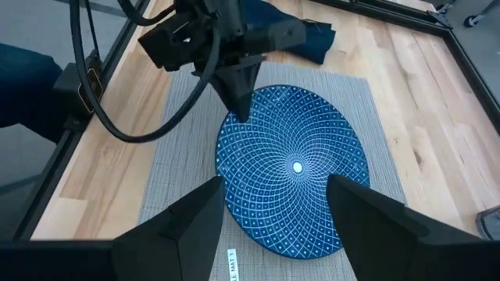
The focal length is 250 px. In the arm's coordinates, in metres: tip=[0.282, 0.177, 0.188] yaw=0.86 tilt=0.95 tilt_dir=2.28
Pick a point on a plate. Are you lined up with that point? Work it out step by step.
Plate: pixel (282, 151)
Where the gripper would land if it went straight down: (222, 256)
Offset right in the image ≈ 0.076 m
Offset up in the image ≈ 0.138 m
Image right, in the arm's axes = (cos(yaw), sin(yaw)) = (cos(0.86), sin(0.86)) = (0.652, 0.758)
Image up, in the arm's axes = (-sin(yaw), cos(yaw)) = (-0.758, 0.652)
Move = offset right * image right + offset up * image up = 0.076 * (0.652, 0.758) + 0.138 * (-0.758, 0.652) = (-0.055, 0.148) m
Goal = tip + move = (0.282, 0.177) + (-0.055, 0.148) = (0.227, 0.325) m
Distance to move = sqrt((-0.055)^2 + 0.148^2) = 0.158 m
Lined up (within 0.02 m)? 0.158 >= 0.02, so no
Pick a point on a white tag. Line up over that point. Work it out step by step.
White tag: pixel (231, 250)
Where the gripper would land if it went straight down: (222, 256)
Offset right in the image ≈ 0.010 m
Offset up in the image ≈ 0.006 m
Image right, in the arm's axes = (cos(yaw), sin(yaw)) = (cos(0.86), sin(0.86)) = (0.652, 0.758)
Image up, in the arm's axes = (-sin(yaw), cos(yaw)) = (-0.758, 0.652)
Move = offset right * image right + offset up * image up = 0.010 * (0.652, 0.758) + 0.006 * (-0.758, 0.652) = (0.002, 0.011) m
Goal = tip + move = (0.282, 0.177) + (0.002, 0.011) = (0.284, 0.188) m
Distance to move = sqrt(0.002^2 + 0.011^2) = 0.011 m
Lined up already (within 0.02 m)? 0.011 < 0.02, so yes
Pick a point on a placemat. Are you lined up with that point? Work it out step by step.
Placemat: pixel (183, 168)
Where the gripper would land if it went straight down: (222, 256)
Offset right in the image ≈ -0.056 m
Offset up in the image ≈ 0.100 m
Image right, in the arm's axes = (cos(yaw), sin(yaw)) = (cos(0.86), sin(0.86)) = (0.652, 0.758)
Image up, in the arm's axes = (-sin(yaw), cos(yaw)) = (-0.758, 0.652)
Move = offset right * image right + offset up * image up = -0.056 * (0.652, 0.758) + 0.100 * (-0.758, 0.652) = (-0.112, 0.023) m
Goal = tip + move = (0.282, 0.177) + (-0.112, 0.023) = (0.170, 0.200) m
Distance to move = sqrt((-0.112)^2 + 0.023^2) = 0.114 m
Lined up (within 0.02 m)? 0.114 >= 0.02, so no
